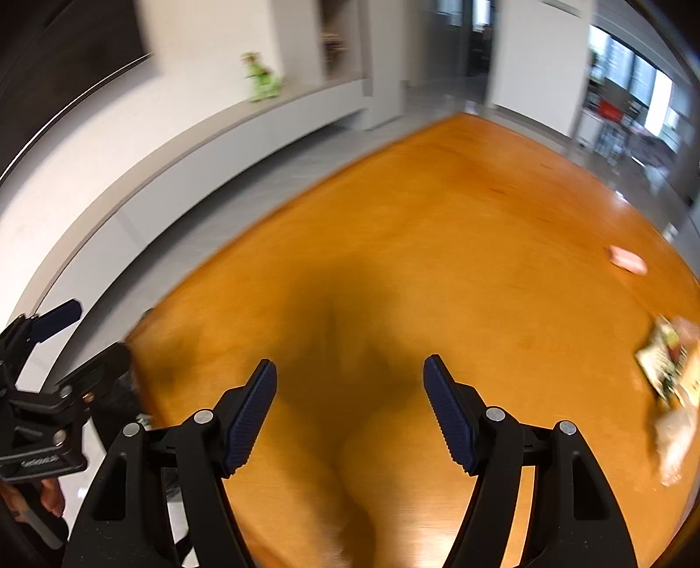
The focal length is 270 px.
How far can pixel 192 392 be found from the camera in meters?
0.177

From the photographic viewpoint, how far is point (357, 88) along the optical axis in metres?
1.050

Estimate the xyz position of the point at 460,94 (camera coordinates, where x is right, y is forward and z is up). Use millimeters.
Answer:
(1079, 1918, 1978)

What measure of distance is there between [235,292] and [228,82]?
3.788 feet

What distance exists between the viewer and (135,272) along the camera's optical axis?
0.869 m

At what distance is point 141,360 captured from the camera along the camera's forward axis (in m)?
0.192

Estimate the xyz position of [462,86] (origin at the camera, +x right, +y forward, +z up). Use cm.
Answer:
(128.2, 216.7, 239.9)

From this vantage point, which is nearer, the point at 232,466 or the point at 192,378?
the point at 232,466

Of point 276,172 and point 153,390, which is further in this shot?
point 276,172

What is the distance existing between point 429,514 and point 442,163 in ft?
1.309

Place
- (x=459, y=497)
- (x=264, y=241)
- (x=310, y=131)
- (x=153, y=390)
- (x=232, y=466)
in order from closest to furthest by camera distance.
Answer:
(x=232, y=466) → (x=459, y=497) → (x=153, y=390) → (x=264, y=241) → (x=310, y=131)

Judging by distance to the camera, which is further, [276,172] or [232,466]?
[276,172]

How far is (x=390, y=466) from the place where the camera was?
0.146 meters

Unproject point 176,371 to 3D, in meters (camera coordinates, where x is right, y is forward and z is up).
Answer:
(-0.147, 0.187, -0.064)

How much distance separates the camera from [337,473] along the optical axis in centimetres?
14.6

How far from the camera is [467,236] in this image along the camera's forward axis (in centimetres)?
25.0

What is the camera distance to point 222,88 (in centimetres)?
79.2

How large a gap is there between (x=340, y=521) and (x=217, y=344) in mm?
163

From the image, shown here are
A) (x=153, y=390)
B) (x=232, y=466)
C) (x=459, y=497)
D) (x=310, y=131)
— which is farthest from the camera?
(x=310, y=131)

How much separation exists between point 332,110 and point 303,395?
126.9 cm

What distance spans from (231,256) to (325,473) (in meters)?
0.215

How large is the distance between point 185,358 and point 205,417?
156mm

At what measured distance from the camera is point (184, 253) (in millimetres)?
894
